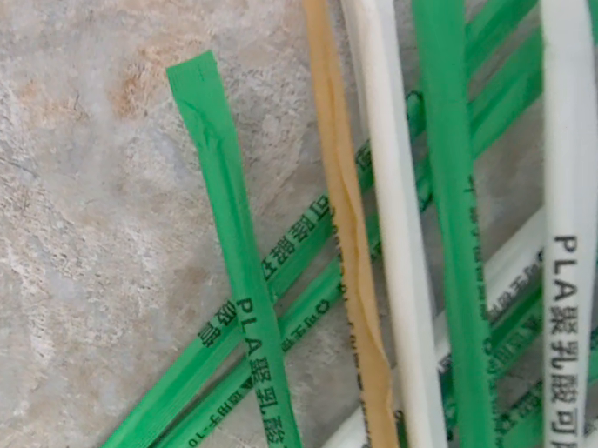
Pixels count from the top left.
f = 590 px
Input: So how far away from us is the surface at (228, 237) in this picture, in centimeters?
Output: About 16.4 cm
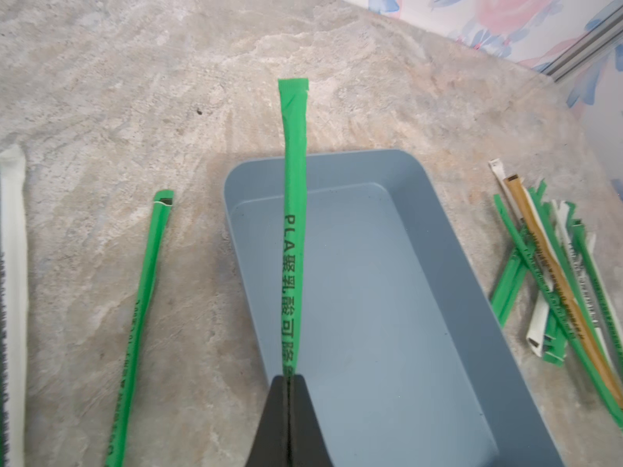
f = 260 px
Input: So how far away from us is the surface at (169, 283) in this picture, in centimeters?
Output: About 16.6 cm
